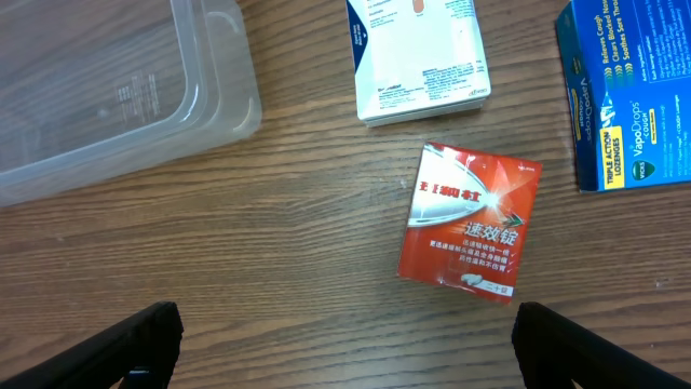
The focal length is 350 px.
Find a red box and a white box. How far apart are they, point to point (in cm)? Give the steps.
Red box: at (465, 220), depth ~ 21.1 cm
White box: at (419, 54), depth ~ 21.1 cm
Gap across the image ~ 10.4 cm
Depth gap = 21.1 - 21.1 = 0.0 cm
Total distance = sqrt(gap across the image**2 + depth gap**2) = sqrt(10.4**2 + 0.0**2) = 10.4 cm
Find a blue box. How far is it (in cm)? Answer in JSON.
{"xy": [633, 92], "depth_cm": 18.8}
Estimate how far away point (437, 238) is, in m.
0.21
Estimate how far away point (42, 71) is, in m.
0.33
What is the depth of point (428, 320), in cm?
25.0
